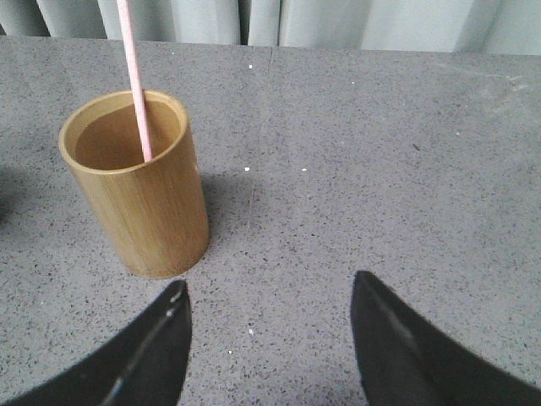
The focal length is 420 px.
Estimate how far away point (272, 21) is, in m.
0.552
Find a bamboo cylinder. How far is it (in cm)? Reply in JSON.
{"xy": [139, 190], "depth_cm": 25.3}
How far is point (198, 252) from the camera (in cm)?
34.2
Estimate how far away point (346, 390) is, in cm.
28.4
